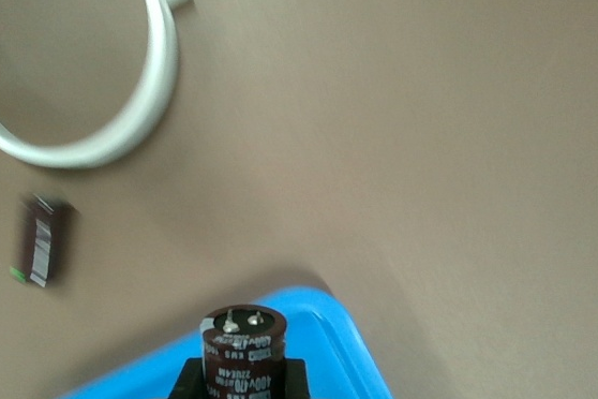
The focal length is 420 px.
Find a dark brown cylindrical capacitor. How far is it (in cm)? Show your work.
Position in the image: (243, 342)
Endpoints: (206, 380), (284, 380)
Size in pixels = 284 − 206 = 78 px
Physical size ≈ 2.7 cm
Distance = focal length × physical size ÷ size in pixels = 420 × 2.7 ÷ 78 = 14.5 cm
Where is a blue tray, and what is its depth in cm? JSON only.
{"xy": [323, 337], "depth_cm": 30.4}
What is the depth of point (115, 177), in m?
0.308
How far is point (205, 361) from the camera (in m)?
0.144
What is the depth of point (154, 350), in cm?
32.0
